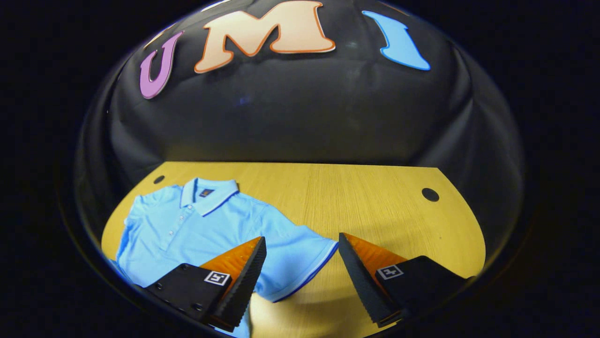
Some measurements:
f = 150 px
(1) Quick one: the spot at pixel x=269, y=284 or the spot at pixel x=315, y=119, which is farther out from the camera?
Solution: The spot at pixel x=315, y=119 is the more distant one.
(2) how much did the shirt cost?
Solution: can't tell from the photo
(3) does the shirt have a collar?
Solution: yes, it does
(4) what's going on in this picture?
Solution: a two-fingered gripper is over a light blue polo shirt lying on a wooden table, with colorful letters spelling "umi" on a black backdrop behind it.
(5) The sleeve at x=300, y=268 to the spot at pixel x=278, y=72, how far? Roughly is fine.
Solution: They're about 0.44 m apart.
(6) how far is it the spot at pixel x=206, y=139 to the spot at pixel x=251, y=165
Roughly is fine.
Solution: They're about 0.18 m apart.
(7) What's the depth of the sleeve at x=300, y=268 in this frame? Roughly is fine.
Solution: I'd say 0.17 m.
